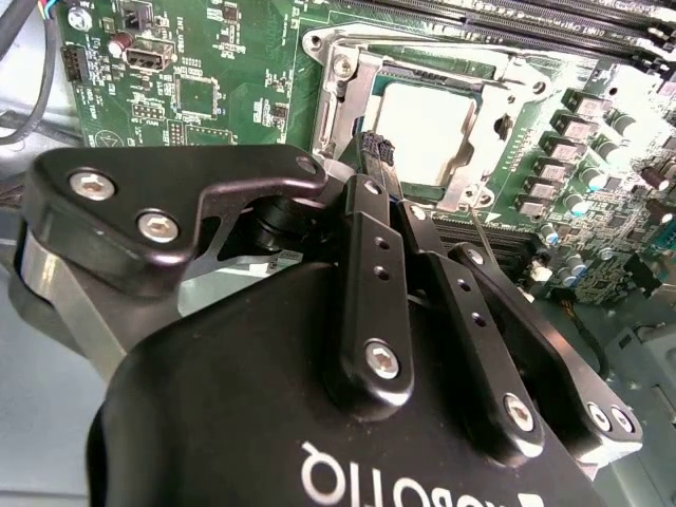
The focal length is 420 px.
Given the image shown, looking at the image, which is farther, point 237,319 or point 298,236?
point 298,236

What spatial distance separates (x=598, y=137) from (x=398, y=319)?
16.7cm

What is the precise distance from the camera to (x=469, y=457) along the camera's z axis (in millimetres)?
70

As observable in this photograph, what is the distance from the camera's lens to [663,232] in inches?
8.78

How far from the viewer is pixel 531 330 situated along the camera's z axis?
0.109 metres

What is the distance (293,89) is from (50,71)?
8.6 centimetres

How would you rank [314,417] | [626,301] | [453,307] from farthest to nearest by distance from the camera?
[626,301]
[453,307]
[314,417]

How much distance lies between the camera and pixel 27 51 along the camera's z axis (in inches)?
6.95

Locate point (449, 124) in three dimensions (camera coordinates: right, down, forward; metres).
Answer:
(0.048, -0.054, 0.176)

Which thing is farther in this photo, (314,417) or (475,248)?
(475,248)

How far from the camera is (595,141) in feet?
0.627

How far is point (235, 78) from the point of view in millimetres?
171

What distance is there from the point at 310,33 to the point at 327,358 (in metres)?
0.134

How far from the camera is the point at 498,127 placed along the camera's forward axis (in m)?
0.183

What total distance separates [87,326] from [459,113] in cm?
15.6

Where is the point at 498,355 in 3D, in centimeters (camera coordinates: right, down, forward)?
(3.3, 2.1, 8.6)

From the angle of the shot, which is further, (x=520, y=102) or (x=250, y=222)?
(x=520, y=102)

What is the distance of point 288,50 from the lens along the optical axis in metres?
0.164

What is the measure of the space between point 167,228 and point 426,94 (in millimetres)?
129

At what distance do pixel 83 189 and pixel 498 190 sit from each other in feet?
0.604

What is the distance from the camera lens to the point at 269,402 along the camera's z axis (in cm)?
6.2

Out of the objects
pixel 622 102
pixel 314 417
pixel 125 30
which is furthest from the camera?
pixel 622 102

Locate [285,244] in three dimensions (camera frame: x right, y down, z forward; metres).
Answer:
(-0.014, -0.002, 0.119)
